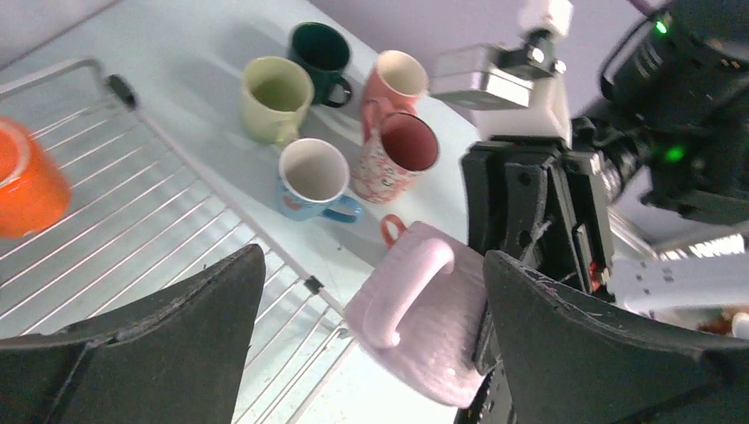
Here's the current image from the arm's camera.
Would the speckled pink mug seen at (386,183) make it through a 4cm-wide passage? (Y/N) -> N.
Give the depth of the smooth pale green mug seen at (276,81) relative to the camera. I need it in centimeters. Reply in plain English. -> Measured from the camera, the smooth pale green mug seen at (276,81) is 51.4cm away.
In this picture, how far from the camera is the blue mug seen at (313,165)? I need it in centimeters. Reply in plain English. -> Measured from the camera, the blue mug seen at (313,165) is 49.0cm away.
